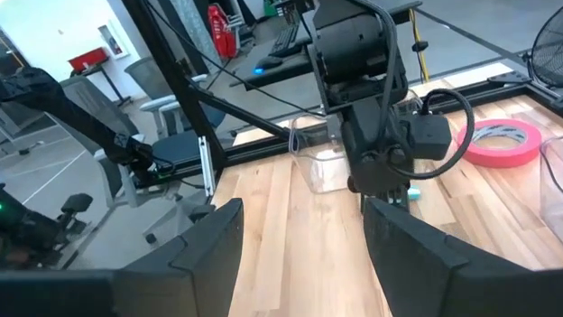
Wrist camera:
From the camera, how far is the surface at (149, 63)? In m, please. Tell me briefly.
The range from the camera to the surface at (149, 63) is 2.35 m.
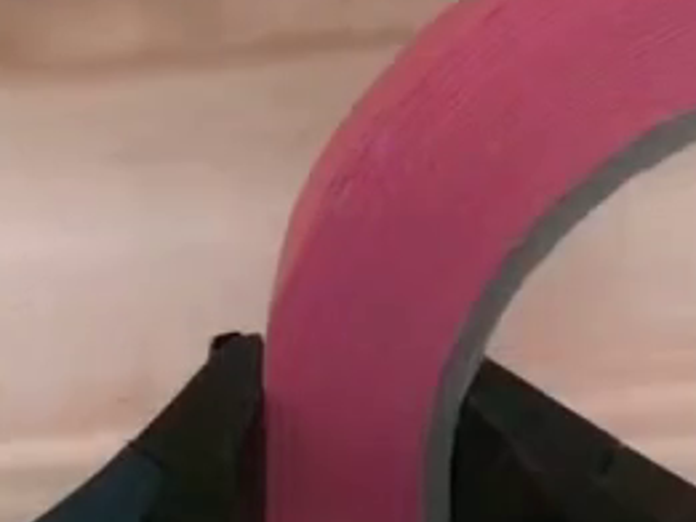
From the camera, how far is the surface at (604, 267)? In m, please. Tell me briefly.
The range from the camera to the surface at (604, 267) is 0.21 m.
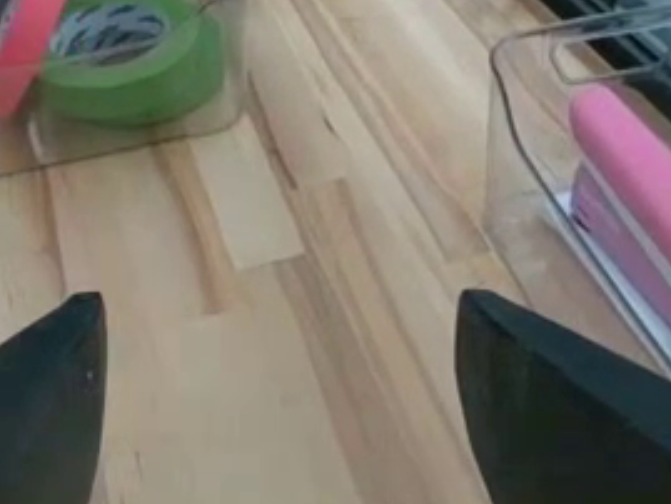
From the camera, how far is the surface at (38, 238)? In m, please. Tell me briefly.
The range from the camera to the surface at (38, 238) is 0.46 m.
